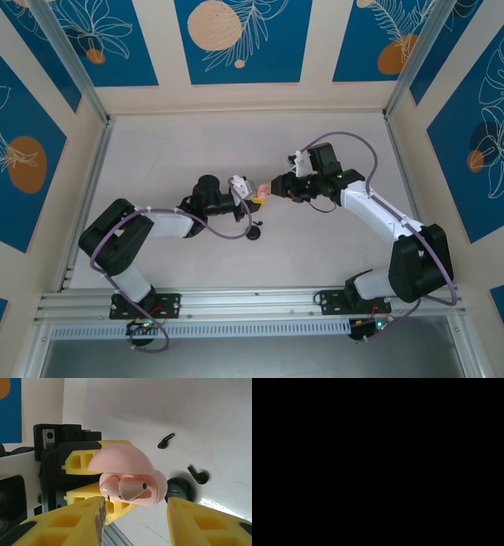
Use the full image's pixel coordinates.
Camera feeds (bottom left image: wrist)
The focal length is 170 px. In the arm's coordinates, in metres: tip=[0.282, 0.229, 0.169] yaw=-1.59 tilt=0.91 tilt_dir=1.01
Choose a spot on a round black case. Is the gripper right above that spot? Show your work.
Round black case: pixel (181, 489)
Spot straight below the gripper: (145, 500)
Offset right in the picture ≈ -0.058 m (measured in the arm's xy plane; from this camera angle, the point appears right of the landing spot)
Offset up in the picture ≈ -0.035 m (measured in the arm's xy plane; from this camera angle, the point appears above the landing spot)
Picture right, in the arm's axes = (cos(yaw), sin(yaw)) = (cos(-1.59), sin(-1.59)) = (-0.019, -1.000)
Picture up, in the arm's axes = (-sin(yaw), cos(yaw)) = (1.000, -0.019)
Move = offset right × picture right + offset up × picture up = -0.058 × (-0.019, -1.000) + (-0.035) × (1.000, -0.019) = (-0.034, 0.059) m
Goal = tip + move = (0.282, 0.229) + (-0.034, 0.059) = (0.248, 0.288) m
Length of the move = √((-0.034)² + 0.059²) = 0.068 m
Lined up (within 0.02 m)? 0.068 ≥ 0.02, so no
